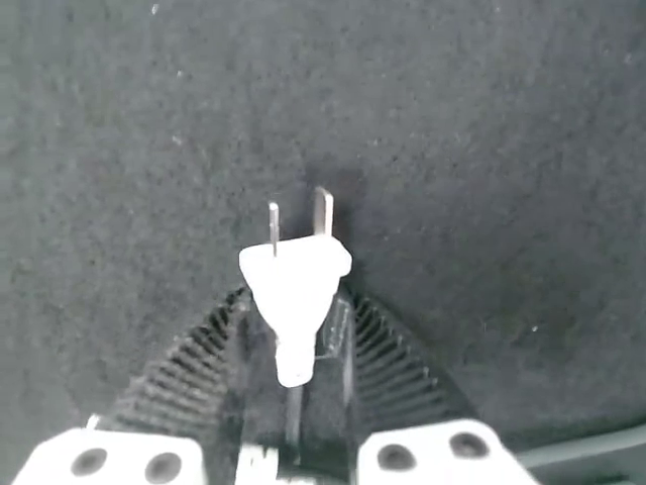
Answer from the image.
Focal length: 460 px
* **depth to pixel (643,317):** 116 millimetres
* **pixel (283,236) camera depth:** 113 millimetres
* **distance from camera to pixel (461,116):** 102 millimetres
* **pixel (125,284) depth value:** 121 millimetres
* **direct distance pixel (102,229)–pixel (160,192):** 19 millimetres
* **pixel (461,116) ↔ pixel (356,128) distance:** 23 millimetres
